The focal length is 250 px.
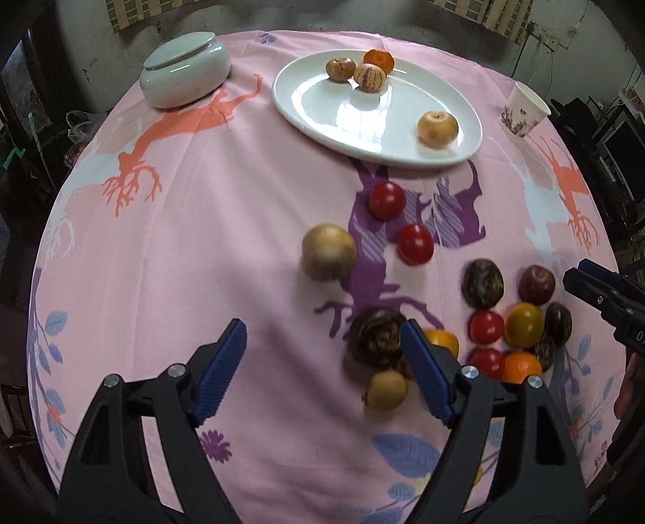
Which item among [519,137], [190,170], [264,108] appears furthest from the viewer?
[519,137]

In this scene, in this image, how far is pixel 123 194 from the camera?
0.197 m

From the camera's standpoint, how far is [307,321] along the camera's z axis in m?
0.170

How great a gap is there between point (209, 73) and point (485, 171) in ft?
1.219

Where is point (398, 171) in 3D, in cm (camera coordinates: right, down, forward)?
(7.5, -8.3, 22.6)

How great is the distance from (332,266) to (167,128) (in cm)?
27.1

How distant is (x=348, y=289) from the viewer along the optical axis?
0.592 ft

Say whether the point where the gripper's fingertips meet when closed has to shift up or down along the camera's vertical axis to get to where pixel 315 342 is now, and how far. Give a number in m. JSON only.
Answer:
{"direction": "down", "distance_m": 0.025}

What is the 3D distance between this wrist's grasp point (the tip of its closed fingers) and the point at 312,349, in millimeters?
45

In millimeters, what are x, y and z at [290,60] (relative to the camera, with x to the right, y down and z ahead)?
(-48, -293, 284)

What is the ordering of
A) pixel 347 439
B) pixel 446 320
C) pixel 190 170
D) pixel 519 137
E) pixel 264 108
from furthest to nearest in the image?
pixel 519 137 → pixel 264 108 → pixel 190 170 → pixel 446 320 → pixel 347 439

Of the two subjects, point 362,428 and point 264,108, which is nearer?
point 362,428

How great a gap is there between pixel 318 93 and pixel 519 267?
1.000ft

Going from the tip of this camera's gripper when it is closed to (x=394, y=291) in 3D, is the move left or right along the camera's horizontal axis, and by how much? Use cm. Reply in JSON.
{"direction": "right", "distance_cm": 5.5}

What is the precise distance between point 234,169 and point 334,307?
0.155 m

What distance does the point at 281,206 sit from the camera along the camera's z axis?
20.1cm

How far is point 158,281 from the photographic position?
17.0 centimetres

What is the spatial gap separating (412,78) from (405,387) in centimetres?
39.1

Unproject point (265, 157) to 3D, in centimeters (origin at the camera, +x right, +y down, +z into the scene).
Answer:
(-5.5, -9.4, 21.9)

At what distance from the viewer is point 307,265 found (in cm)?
17.0

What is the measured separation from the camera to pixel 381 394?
0.137 m

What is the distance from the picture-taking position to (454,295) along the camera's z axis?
18.2 centimetres

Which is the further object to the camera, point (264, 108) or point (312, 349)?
point (264, 108)

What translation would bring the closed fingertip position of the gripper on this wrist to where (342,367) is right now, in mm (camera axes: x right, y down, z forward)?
(14, 42, 29)

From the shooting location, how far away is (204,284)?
17.3cm

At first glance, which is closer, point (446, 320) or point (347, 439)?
point (347, 439)

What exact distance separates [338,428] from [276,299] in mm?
104
